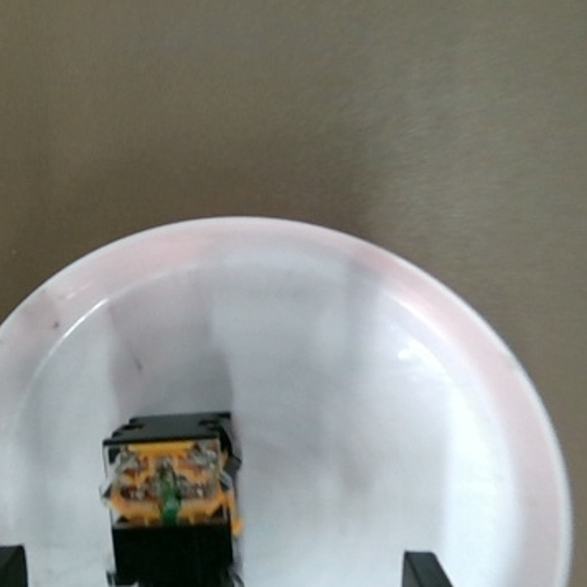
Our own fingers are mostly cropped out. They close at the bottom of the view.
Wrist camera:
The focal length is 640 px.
Prompt: From the wrist camera, does the orange switch at (170, 505) show up left or right of the gripper?
A: left
B: right
Response: A: left

Prompt: From the wrist camera, does the pink plate at (391, 431) show up left or right of the gripper?
A: left
B: right
Response: B: right

Prompt: What's the distance to the pink plate at (391, 431) from the camera position?
A: 194 millimetres
B: 115 millimetres
Response: A: 194 millimetres

Prompt: Going by the picture from the wrist, should the gripper shift up or shift down to point at the pink plate at (391, 431)?
A: down
B: up
Response: B: up

